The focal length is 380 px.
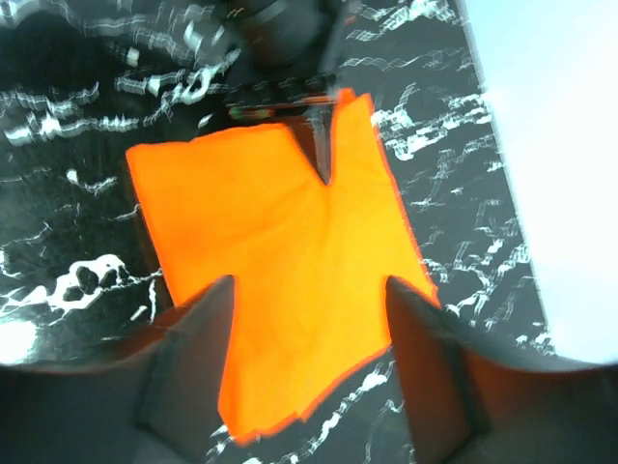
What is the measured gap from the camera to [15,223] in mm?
206

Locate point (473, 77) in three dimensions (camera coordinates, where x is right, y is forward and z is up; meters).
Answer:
(0.215, 0.502, 0.212)

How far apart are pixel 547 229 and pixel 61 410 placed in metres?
0.594

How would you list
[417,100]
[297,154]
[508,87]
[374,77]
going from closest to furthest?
[297,154] < [374,77] < [417,100] < [508,87]

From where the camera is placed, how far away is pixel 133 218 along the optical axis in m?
0.241

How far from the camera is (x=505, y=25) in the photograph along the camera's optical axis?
18.59 inches

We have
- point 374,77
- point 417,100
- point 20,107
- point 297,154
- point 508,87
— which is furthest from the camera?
point 508,87

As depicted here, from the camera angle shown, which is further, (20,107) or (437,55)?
(437,55)

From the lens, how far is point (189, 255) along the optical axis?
0.237 m

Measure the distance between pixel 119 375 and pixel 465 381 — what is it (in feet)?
0.206

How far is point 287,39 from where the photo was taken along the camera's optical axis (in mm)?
224

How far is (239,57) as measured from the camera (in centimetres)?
26.4

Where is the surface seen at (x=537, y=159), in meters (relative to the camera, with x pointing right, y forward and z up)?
(0.299, 0.500, 0.102)

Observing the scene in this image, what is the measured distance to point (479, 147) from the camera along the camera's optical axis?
495mm

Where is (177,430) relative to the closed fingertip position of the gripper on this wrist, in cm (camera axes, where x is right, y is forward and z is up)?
(-3.0, -6.2, -2.6)

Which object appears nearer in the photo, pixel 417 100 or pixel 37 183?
pixel 37 183

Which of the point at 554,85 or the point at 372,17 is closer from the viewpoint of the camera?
the point at 372,17

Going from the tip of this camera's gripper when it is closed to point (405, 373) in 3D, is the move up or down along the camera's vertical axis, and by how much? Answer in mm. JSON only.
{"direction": "down", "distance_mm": 25}

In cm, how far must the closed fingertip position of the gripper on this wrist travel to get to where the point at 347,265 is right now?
14.9

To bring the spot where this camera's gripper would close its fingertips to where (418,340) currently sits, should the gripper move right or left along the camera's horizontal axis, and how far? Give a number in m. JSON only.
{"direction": "right", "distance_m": 0.031}

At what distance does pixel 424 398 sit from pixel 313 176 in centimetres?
20.2

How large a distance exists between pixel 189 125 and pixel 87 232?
0.100 metres

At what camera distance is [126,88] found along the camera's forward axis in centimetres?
24.6

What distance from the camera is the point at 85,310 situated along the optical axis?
0.726ft

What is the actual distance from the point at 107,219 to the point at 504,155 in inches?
19.99

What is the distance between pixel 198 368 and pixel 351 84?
0.327 meters

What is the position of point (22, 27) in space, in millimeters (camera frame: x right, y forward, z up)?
(-167, 216, 120)
